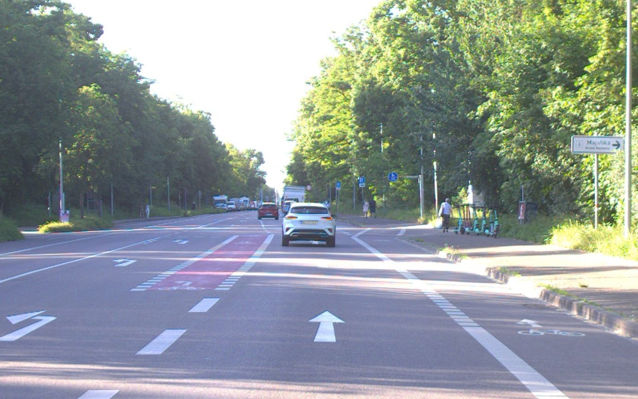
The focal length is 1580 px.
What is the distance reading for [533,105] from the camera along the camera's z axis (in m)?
54.7

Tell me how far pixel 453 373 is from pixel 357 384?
1.35 metres

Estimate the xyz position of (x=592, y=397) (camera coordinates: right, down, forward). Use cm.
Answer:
(222, 160, 1277)

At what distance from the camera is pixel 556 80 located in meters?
54.6

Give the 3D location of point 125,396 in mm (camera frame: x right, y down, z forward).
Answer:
(-1515, 1532, 12312)

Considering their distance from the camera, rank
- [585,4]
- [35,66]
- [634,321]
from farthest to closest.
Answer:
[35,66] > [585,4] > [634,321]

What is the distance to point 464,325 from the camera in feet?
65.8

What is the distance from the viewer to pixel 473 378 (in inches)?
551

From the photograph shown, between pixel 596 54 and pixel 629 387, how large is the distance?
42635mm

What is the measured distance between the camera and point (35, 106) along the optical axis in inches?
2690

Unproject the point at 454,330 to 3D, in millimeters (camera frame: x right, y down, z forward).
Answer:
(1648, 1583, 19206)

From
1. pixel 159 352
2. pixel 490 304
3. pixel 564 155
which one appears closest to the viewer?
pixel 159 352

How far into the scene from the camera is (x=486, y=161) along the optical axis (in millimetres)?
67785

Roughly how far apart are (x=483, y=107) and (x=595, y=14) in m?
10.2

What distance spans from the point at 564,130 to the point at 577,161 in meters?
1.38

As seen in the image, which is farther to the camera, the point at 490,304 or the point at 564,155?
the point at 564,155

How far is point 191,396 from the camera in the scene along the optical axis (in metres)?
12.3

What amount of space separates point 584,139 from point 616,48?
24.5 feet

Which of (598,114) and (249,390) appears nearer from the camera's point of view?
(249,390)

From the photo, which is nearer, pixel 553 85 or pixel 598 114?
pixel 598 114

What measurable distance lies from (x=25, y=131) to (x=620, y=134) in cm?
3011

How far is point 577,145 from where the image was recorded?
5083cm

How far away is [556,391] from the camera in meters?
13.1
